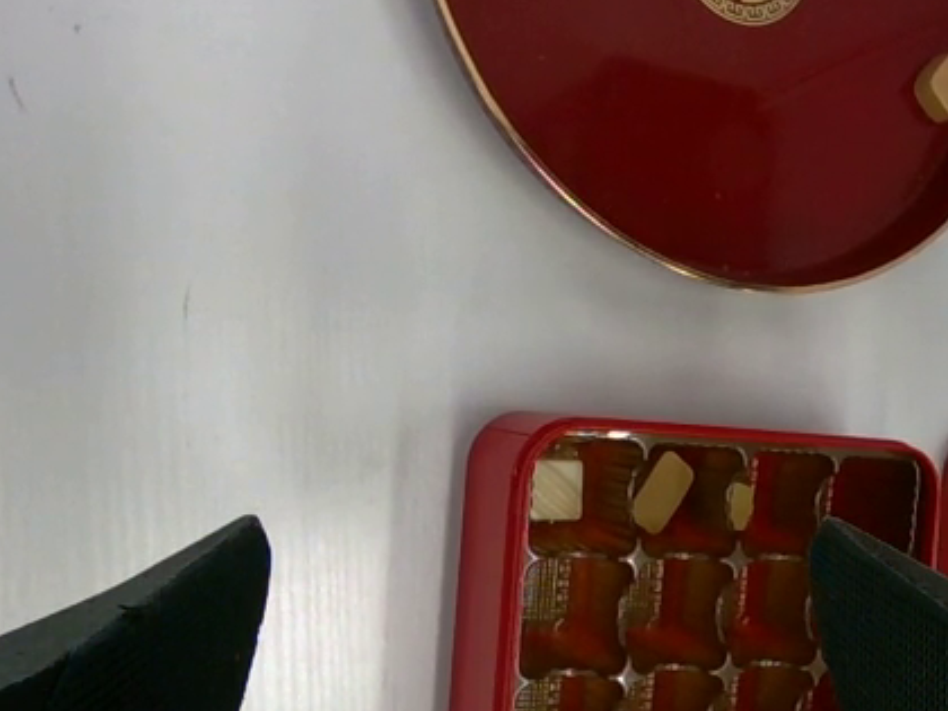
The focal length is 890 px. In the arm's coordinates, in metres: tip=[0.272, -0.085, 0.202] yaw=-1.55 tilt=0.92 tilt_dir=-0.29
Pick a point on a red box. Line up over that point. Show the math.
Red box: at (472, 673)
Spot straight below the gripper: (347, 471)
Gap right in the picture ≈ 0.041 m
Gap up in the picture ≈ -0.072 m
Picture right, in the arm's axes = (cos(yaw), sin(yaw)) = (cos(-1.55), sin(-1.55)) = (0.021, -1.000)
Picture up, in the arm's axes = (-sin(yaw), cos(yaw)) = (1.000, 0.021)
Move = gap right × picture right + gap up × picture up = 0.041 × (0.021, -1.000) + (-0.072) × (1.000, 0.021) = (-0.071, -0.043) m
Target = tip + move = (0.272, -0.085) + (-0.071, -0.043) = (0.201, -0.128) m
Length of the move = √((-0.071)² + (-0.043)²) = 0.083 m
Lined up before moving (within 0.02 m)? 0.083 ≥ 0.02, so no
